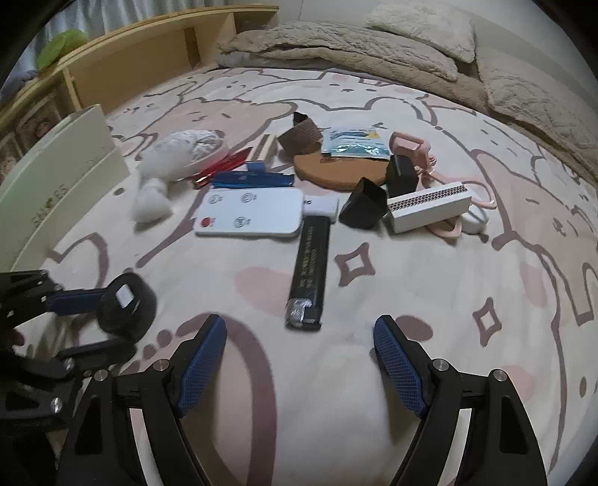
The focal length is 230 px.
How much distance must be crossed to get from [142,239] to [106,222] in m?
0.08

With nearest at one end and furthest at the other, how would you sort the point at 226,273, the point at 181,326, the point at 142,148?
the point at 181,326
the point at 226,273
the point at 142,148

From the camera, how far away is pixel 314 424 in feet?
0.29

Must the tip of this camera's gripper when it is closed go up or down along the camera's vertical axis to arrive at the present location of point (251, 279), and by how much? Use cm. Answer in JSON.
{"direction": "up", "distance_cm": 2.3}

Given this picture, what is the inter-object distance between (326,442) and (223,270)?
11.7cm

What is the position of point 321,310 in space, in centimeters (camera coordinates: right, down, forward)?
(1.1, 2.8, 12.1)

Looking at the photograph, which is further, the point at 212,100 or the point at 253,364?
the point at 212,100

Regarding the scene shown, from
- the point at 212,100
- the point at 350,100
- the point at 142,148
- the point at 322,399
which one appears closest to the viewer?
the point at 322,399

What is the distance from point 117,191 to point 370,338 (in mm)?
324

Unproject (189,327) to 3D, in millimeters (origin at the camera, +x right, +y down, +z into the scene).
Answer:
(-66, 41, 120)

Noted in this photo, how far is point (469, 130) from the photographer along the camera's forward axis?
0.28 meters

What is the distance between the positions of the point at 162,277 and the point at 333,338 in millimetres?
122

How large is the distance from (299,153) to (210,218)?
11.0cm

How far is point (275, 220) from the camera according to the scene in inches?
6.12

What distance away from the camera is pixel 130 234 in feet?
0.56

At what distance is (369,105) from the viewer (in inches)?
12.75

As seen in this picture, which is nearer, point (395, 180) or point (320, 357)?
point (320, 357)

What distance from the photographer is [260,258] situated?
14.7 cm

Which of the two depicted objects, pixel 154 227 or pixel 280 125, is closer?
pixel 154 227

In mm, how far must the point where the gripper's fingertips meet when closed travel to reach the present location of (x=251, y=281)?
39

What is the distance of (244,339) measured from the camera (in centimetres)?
11.5

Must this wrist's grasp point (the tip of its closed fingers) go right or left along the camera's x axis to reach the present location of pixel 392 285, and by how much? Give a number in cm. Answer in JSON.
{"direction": "right", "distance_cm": 5.4}

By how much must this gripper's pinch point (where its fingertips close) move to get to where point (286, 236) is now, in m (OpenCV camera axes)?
(-0.011, -0.051, 0.024)

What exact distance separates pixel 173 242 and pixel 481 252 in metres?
0.24

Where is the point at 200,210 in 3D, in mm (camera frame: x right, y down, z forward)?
(-82, -38, 171)

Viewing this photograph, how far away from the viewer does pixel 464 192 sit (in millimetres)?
131

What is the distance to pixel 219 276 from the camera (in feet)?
0.46
